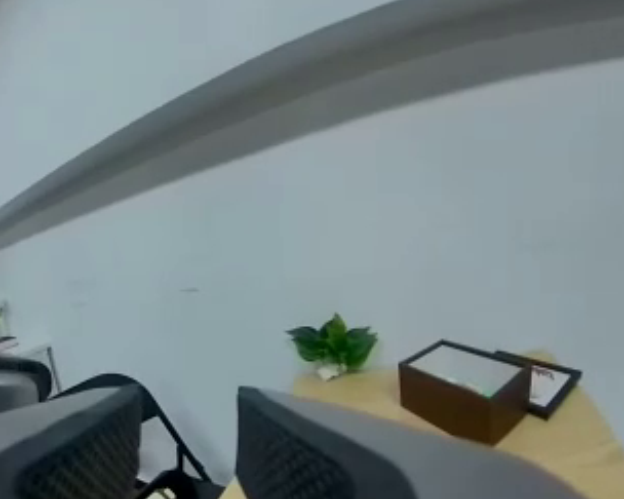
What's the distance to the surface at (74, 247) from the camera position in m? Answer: 1.027
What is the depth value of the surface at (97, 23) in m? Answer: 0.691
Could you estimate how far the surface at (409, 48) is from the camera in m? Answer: 0.686
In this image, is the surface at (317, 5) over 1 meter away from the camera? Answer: no
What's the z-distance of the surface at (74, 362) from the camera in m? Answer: 1.135
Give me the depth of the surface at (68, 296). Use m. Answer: 1.081
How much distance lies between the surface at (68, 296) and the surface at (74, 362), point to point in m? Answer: 0.350
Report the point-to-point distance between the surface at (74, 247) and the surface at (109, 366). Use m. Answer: 0.545
